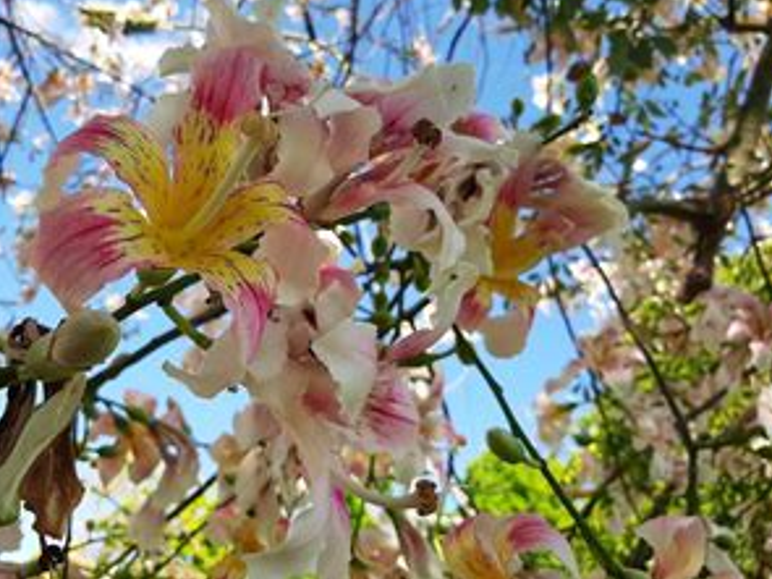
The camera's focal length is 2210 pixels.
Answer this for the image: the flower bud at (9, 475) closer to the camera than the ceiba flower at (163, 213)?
Yes.

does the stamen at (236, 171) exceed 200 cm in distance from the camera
No.

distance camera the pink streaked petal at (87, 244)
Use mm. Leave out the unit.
940

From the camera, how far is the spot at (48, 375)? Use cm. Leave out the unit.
85.1

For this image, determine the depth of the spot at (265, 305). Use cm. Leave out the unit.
95.1

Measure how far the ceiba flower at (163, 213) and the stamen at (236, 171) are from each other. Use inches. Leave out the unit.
1.7

